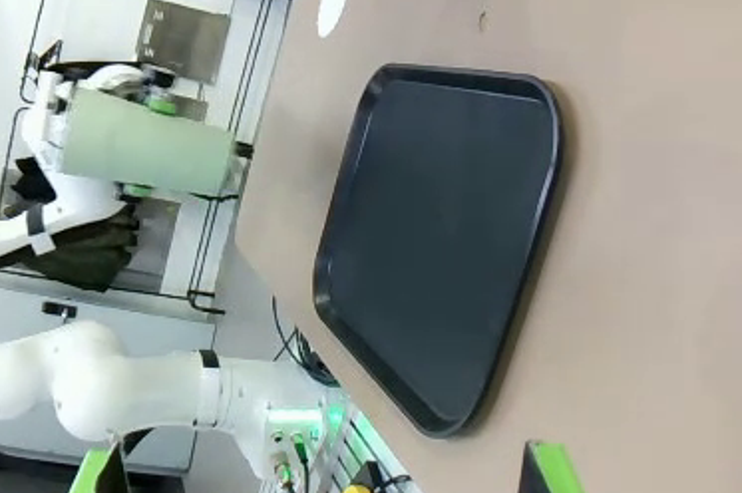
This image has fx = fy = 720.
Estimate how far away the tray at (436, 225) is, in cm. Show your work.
True span ~ 26.5 cm
Edges: (390, 396), (478, 71)
Apparent span = sqrt((478 - 390)**2 + (396 - 71)**2) = 337 px
Depth = focal length * true span / apparent span = 720 * 26.5 / 337 = 56.6 cm
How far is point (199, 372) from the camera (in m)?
0.982
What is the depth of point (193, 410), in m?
0.974
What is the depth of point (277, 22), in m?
4.243
